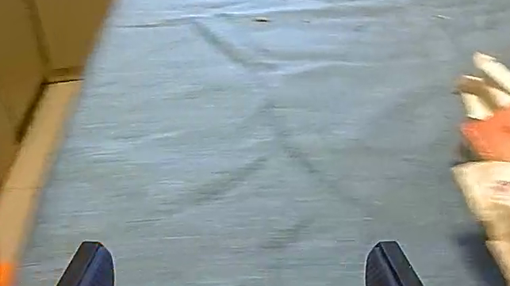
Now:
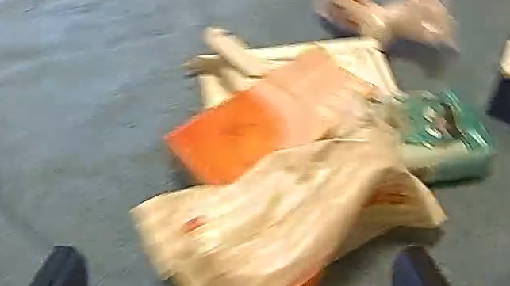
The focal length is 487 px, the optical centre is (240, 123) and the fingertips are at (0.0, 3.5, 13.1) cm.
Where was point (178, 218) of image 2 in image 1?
[487, 180]
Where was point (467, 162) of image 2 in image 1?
out of view
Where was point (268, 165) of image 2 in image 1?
out of view
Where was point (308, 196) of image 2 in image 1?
out of view
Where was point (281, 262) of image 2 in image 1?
out of view
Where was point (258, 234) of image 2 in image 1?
out of view
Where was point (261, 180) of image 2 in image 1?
out of view
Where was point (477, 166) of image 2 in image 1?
out of view
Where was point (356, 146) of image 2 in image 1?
out of view
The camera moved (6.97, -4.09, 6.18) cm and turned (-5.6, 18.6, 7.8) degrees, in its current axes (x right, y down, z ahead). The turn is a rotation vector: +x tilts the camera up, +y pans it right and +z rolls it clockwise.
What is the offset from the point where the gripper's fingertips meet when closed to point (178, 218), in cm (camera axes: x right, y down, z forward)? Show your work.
Match in image 1: (487, 180)
Lens distortion: too large to triangulate
Estimated depth ≈ 17.3 cm
Right of the camera = (x - centre x) * depth / focal length = (178 - 240) * 17.3 / 487 = -2.2 cm
Down from the camera = (y - centre y) * depth / focal length = (218 - 123) * 17.3 / 487 = 3.4 cm
From the fingertips = (right, down, depth) - fingertips = (-2.2, 3.4, 17.3) - (0.0, 3.5, 13.1) = (-2.2, -0.1, 4.2) cm
If I closed now, would that point be between the fingertips? no
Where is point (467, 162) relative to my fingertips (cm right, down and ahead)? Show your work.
Match in image 1: out of view, so can't triangulate
Estimated depth ≈ 23.9 cm
Right of the camera ≈ 12.1 cm
Down from the camera ≈ 2.0 cm
From the fingertips = (right, down, depth) - fingertips = (12.1, 2.0, 23.9) - (0.0, 3.5, 13.1) = (12.1, -1.5, 10.8) cm
If I closed now, would that point be between the fingertips? no
